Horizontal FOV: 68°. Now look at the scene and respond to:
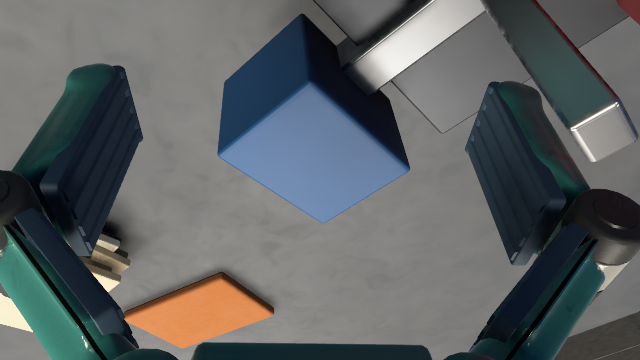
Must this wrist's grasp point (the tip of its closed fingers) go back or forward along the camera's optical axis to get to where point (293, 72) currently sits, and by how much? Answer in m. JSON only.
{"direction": "forward", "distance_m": 0.055}

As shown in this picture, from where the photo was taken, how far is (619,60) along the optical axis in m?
0.342

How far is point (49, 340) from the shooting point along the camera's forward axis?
0.260 ft

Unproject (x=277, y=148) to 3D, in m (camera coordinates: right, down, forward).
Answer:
(-0.018, -0.013, 0.201)

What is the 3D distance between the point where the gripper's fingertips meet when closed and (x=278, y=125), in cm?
5.8

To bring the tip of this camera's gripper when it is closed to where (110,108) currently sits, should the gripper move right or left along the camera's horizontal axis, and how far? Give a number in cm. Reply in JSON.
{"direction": "left", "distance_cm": 4.7}

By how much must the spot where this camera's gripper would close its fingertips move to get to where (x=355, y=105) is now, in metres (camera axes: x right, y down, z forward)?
(0.018, -0.011, 0.068)

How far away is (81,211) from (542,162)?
102mm

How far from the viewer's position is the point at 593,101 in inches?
4.81

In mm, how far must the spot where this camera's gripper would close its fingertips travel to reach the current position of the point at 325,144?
67

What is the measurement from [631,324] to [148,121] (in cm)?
307.0

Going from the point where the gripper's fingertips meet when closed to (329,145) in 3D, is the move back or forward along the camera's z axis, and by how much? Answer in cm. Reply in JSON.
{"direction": "forward", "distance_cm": 6.7}

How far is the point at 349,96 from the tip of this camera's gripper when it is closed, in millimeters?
72

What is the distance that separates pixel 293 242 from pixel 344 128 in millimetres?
288

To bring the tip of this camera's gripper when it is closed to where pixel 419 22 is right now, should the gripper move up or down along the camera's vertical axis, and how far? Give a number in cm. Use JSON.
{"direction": "up", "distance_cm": 4.6}

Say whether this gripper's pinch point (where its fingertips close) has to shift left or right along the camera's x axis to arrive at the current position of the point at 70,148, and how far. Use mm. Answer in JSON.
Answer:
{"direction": "left", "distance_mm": 49}

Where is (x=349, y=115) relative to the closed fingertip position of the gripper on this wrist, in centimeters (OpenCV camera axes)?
(1.5, -0.6, 5.7)

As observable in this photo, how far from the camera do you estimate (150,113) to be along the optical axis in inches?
13.43

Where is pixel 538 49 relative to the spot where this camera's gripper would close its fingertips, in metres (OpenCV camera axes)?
(0.069, -0.019, 0.008)

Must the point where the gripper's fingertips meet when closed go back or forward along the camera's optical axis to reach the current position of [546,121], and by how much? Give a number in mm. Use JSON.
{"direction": "back", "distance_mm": 17}
